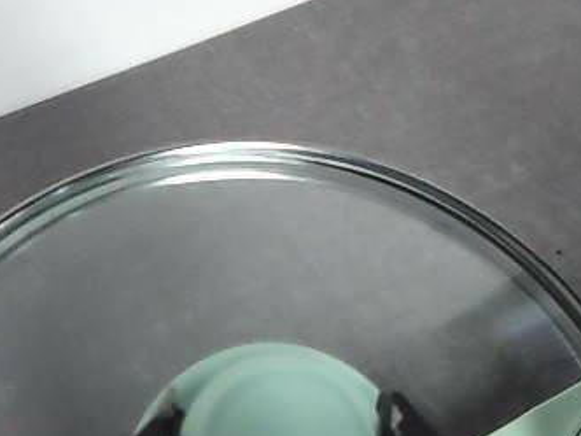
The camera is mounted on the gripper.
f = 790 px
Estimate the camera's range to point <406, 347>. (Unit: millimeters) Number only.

483

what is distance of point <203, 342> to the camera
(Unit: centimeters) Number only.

47.3

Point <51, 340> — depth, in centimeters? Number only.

47.6

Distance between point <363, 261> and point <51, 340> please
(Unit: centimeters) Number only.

19.9

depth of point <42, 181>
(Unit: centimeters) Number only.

55.6

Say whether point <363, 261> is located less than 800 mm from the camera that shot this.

yep

